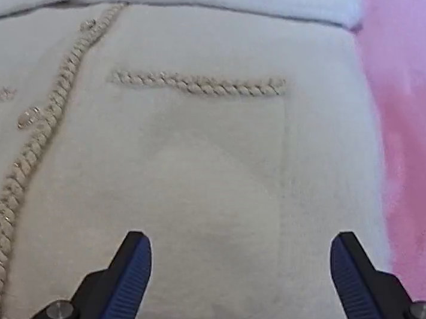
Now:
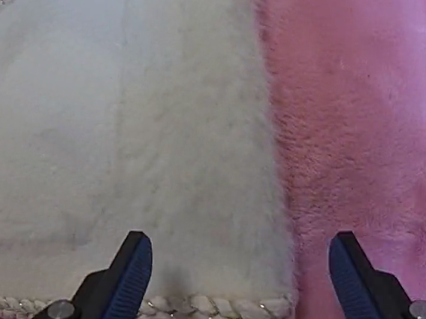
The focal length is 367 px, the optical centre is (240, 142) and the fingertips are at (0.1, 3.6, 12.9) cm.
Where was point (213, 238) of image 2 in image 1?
out of view
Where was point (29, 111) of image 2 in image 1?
[188, 211]
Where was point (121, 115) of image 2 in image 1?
[282, 244]
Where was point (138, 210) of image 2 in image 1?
[287, 316]
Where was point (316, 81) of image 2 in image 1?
[412, 254]
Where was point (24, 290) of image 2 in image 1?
out of view
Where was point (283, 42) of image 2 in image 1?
[393, 222]
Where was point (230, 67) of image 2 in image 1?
[368, 237]
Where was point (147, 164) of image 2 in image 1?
[301, 286]
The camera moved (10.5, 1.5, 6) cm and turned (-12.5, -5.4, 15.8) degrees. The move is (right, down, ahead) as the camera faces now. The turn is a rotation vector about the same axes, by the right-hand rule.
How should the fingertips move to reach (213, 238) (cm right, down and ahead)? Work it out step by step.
Same point in image 1: out of view, so can't triangulate
Estimated depth ≈ 12.7 cm
Right of the camera = (x - centre x) · depth / focal length = (213 - 240) · 12.7 / 367 = -0.9 cm
Down from the camera = (y - centre y) · depth / focal length = (238 - 142) · 12.7 / 367 = 3.3 cm
Offset = (right, down, depth) - fingertips = (-0.9, 3.3, 12.7) - (0.1, 3.6, 12.9) = (-1.0, -0.3, -0.2) cm
Is that point where the fingertips would close? yes
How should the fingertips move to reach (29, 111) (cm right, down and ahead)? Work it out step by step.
Same point in image 1: (188, 211)
Lens distortion: too large to triangulate
Estimated depth ≈ 17.0 cm
Right of the camera ≈ -11.1 cm
Down from the camera ≈ -1.7 cm
Offset = (right, down, depth) - fingertips = (-11.1, -1.7, 17.0) - (0.1, 3.6, 12.9) = (-11.2, -5.3, 4.1) cm
Is that point where the fingertips would close? no
